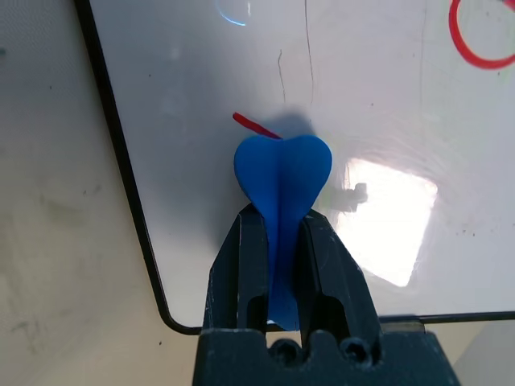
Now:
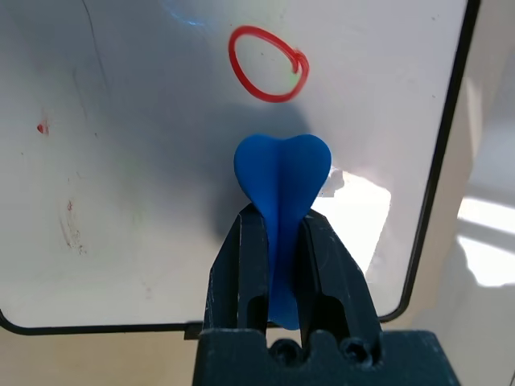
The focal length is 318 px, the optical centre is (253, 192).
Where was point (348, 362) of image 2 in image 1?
on the gripper
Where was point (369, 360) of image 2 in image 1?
on the gripper
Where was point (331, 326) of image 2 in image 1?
on the gripper
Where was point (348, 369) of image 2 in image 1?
on the gripper
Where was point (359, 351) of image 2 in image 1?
on the gripper
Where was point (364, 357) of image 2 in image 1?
on the gripper
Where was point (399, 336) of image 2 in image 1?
on the gripper
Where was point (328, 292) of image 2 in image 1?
on the gripper
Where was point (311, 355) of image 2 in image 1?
on the gripper
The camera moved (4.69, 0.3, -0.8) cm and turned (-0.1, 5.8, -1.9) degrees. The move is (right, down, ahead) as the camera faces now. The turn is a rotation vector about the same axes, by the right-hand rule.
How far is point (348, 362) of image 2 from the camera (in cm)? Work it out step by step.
In image 1: it moves with the camera, so can't triangulate
Depth ≈ 5.8 cm
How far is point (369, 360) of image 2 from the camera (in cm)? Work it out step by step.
In image 1: it moves with the camera, so can't triangulate
Depth ≈ 6.0 cm
